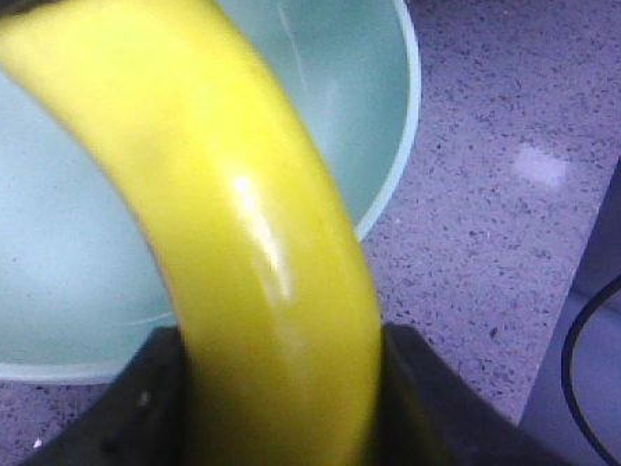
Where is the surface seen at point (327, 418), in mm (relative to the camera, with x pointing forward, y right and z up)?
(103, 2, -27)

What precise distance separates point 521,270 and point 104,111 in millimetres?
230

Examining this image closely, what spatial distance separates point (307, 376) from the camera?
0.333ft

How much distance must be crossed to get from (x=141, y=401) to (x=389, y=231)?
211 millimetres

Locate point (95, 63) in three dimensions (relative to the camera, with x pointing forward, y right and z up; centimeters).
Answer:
(9.9, -3.1, 2.5)

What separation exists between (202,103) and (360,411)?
5.2 cm

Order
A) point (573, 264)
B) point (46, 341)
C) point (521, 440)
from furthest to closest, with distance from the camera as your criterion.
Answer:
1. point (573, 264)
2. point (46, 341)
3. point (521, 440)

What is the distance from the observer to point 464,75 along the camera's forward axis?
336 mm

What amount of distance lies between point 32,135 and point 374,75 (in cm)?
14.3

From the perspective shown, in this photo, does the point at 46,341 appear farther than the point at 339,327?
Yes

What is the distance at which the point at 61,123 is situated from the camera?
108 millimetres

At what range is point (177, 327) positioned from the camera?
0.113 meters

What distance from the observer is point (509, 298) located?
0.945 ft

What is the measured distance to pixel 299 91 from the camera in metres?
0.270

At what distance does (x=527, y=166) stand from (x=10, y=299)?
0.225 m

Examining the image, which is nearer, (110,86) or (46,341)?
(110,86)

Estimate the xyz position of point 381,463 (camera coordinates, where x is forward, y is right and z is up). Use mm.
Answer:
(111, 11, -37)

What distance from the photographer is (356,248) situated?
0.110m

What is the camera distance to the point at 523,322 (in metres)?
0.284

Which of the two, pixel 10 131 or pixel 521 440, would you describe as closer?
pixel 521 440

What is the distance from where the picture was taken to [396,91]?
21.2cm

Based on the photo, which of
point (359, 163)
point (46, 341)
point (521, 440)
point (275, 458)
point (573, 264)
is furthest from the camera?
point (573, 264)

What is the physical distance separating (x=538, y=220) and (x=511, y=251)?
0.021m
